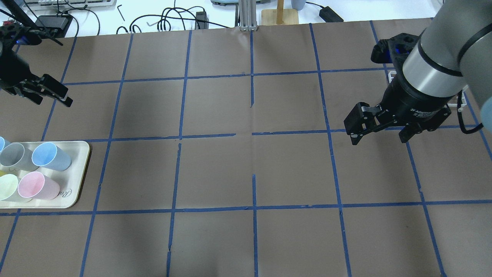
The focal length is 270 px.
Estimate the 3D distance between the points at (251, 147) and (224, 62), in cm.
35.9
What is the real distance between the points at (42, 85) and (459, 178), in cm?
111.2
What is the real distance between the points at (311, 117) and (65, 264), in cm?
85.0
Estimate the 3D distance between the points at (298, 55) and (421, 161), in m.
0.542
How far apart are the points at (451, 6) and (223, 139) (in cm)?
68.7
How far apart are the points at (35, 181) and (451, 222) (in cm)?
121.0
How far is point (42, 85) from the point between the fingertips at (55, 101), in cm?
11.1
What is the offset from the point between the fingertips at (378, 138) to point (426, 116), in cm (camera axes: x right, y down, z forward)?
0.1, -3.1, -13.4
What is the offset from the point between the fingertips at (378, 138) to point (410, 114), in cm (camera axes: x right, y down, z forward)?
-1.9, -3.4, -13.2
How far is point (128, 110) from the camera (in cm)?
94.7
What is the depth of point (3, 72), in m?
0.529
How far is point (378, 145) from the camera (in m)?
0.845
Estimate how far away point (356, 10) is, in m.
1.193
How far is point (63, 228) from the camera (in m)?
0.791
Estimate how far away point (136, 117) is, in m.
0.940
